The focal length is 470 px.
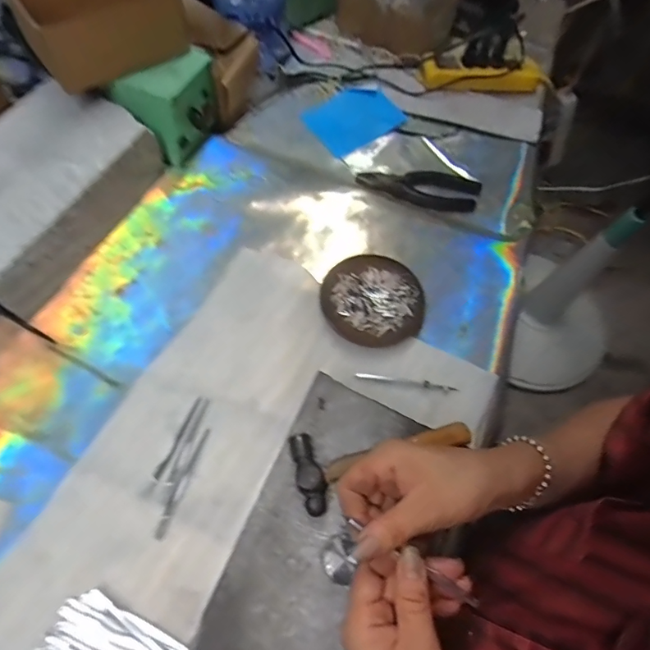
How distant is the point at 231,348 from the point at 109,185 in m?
0.229

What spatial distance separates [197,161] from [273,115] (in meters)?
0.146

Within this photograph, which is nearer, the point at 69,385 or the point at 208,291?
the point at 69,385

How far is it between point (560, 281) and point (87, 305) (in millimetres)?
1154

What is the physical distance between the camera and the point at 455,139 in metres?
0.675

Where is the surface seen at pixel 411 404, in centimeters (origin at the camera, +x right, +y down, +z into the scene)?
(9.3, 8.5, 49.8)

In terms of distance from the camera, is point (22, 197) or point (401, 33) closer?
point (22, 197)

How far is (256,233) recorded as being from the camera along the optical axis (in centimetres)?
56.4

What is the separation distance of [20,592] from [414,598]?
334mm

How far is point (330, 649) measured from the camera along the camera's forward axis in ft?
1.122

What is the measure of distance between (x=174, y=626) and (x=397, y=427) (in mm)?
253

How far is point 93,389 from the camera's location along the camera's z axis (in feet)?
1.557

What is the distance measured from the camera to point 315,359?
1.638 feet

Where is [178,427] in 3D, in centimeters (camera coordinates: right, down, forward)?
(-14.5, 10.2, 46.2)

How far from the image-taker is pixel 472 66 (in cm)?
69.9

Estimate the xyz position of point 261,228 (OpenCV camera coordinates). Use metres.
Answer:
(-0.078, -0.118, 0.568)

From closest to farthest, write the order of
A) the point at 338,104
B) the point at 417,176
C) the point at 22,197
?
the point at 22,197, the point at 417,176, the point at 338,104

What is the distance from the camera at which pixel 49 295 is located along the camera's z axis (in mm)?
505

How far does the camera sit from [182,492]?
0.430 m

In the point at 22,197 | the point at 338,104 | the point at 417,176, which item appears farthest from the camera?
the point at 338,104

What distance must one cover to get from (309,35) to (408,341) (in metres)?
0.561

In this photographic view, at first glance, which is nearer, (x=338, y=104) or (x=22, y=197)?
(x=22, y=197)

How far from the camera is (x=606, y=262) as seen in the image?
1.148m
